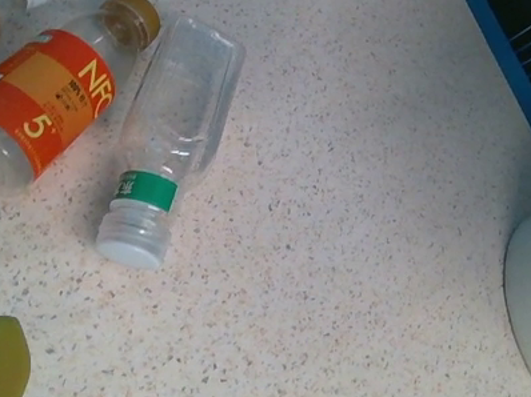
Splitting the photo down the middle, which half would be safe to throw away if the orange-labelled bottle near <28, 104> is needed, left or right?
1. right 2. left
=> 1
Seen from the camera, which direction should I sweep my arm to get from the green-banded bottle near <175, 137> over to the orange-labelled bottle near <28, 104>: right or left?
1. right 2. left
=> 2
